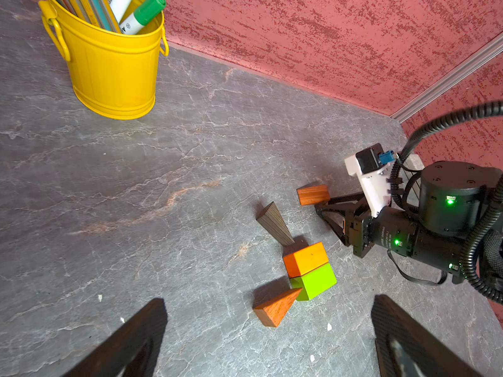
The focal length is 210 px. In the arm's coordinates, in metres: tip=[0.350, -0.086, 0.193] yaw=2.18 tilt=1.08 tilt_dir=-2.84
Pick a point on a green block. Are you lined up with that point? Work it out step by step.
Green block: pixel (319, 279)
Where the gripper would land if lowered vertically: (188, 315)
Error right in the image ≈ 0.167 m
Error up in the image ≈ 0.042 m
Image right, in the arm's axes = (cos(yaw), sin(yaw)) = (cos(2.18), sin(2.18)) = (-0.572, 0.820)
Image up, in the arm's axes = (-sin(yaw), cos(yaw)) = (-0.820, -0.572)
Move = error right × image right + error up × image up = 0.167 × (-0.572, 0.820) + 0.042 × (-0.820, -0.572) = (-0.130, 0.113) m
Goal = tip + move = (0.350, -0.086) + (-0.130, 0.113) = (0.220, 0.027) m
Length of the move = √((-0.130)² + 0.113²) = 0.172 m
Lined up (within 0.02 m)? 0.172 ≥ 0.02, so no
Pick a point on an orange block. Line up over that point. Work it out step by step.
Orange block: pixel (306, 259)
Where the gripper would land if lowered vertically: (188, 315)
Error right in the image ≈ 0.146 m
Error up in the image ≈ 0.065 m
Image right, in the arm's axes = (cos(yaw), sin(yaw)) = (cos(2.18), sin(2.18)) = (-0.572, 0.820)
Image up, in the arm's axes = (-sin(yaw), cos(yaw)) = (-0.820, -0.572)
Move = error right × image right + error up × image up = 0.146 × (-0.572, 0.820) + 0.065 × (-0.820, -0.572) = (-0.137, 0.083) m
Goal = tip + move = (0.350, -0.086) + (-0.137, 0.083) = (0.213, -0.003) m
Length of the move = √((-0.137)² + 0.083²) = 0.160 m
Lined up to begin with (within 0.02 m)? 0.160 ≥ 0.02, so no
